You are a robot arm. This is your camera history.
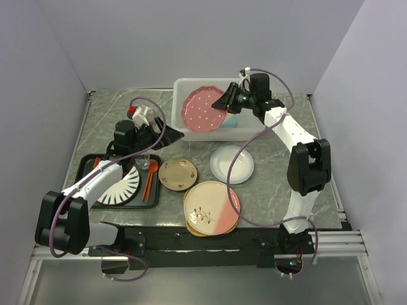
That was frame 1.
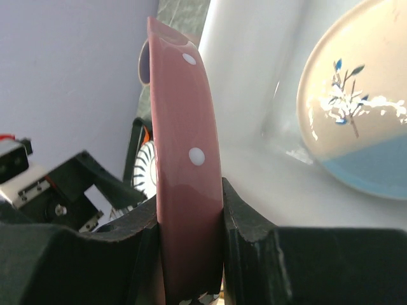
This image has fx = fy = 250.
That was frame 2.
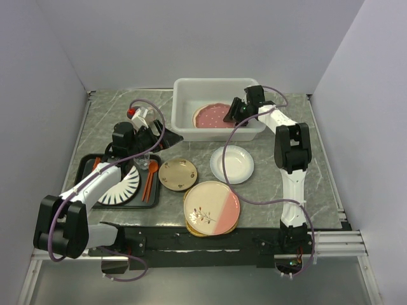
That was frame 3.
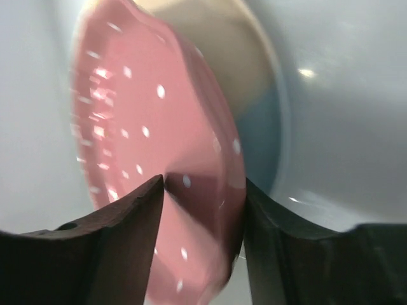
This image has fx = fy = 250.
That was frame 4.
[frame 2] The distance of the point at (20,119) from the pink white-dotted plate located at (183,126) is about 0.701 m.
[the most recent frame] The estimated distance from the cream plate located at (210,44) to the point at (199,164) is 0.077 m.
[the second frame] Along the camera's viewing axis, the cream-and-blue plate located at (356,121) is 0.266 m out.
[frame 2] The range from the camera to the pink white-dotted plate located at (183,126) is 0.091 m.
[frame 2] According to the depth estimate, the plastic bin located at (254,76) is 0.335 m from the camera.
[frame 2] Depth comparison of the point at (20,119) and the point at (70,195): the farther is the point at (20,119).
